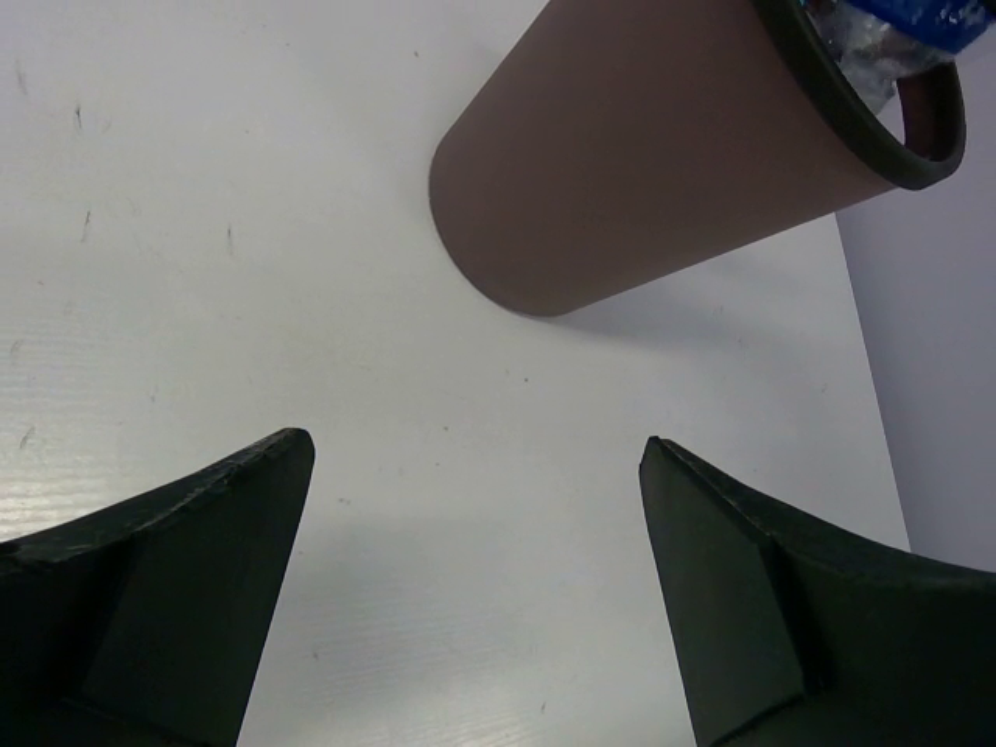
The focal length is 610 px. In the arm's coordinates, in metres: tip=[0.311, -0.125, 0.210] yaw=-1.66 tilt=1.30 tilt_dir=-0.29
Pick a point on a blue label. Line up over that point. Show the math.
Blue label: at (939, 31)
Where the gripper would land: (255, 522)
Gap right in the image: about 0.165 m
Gap up in the image: about 0.178 m
Image right, in the arm's axes = (cos(yaw), sin(yaw)) = (cos(-1.66), sin(-1.66)) = (-0.089, -0.996)
Image up, in the arm's axes = (-sin(yaw), cos(yaw)) = (0.996, -0.089)
Move = gap right * image right + gap up * image up = 0.165 * (-0.089, -0.996) + 0.178 * (0.996, -0.089) = (0.163, -0.180) m
Goal = tip + move = (0.311, -0.125) + (0.163, -0.180) = (0.474, -0.305) m
Length of the move = sqrt(0.163^2 + (-0.180)^2) = 0.243 m
Lined up to begin with (within 0.02 m)? 0.243 >= 0.02, so no
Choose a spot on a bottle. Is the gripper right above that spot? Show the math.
Bottle: at (883, 42)
Where the gripper would land: (255, 522)
Gap right in the image: about 0.164 m
Gap up in the image: about 0.189 m
Image right, in the arm's axes = (cos(yaw), sin(yaw)) = (cos(-1.66), sin(-1.66)) = (-0.089, -0.996)
Image up, in the arm's axes = (-sin(yaw), cos(yaw)) = (0.996, -0.089)
Move = gap right * image right + gap up * image up = 0.164 * (-0.089, -0.996) + 0.189 * (0.996, -0.089) = (0.174, -0.180) m
Goal = tip + move = (0.311, -0.125) + (0.174, -0.180) = (0.485, -0.305) m
Length of the move = sqrt(0.174^2 + (-0.180)^2) = 0.250 m
Lined up (within 0.02 m)? 0.250 >= 0.02, so no
